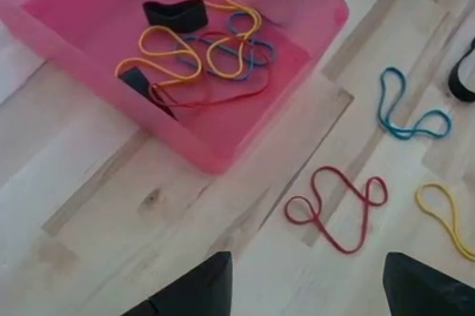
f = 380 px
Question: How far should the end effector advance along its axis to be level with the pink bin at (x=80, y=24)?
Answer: ~27.9 cm

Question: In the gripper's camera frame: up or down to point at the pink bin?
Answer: Up

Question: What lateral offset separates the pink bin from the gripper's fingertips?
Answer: 18.8 cm left

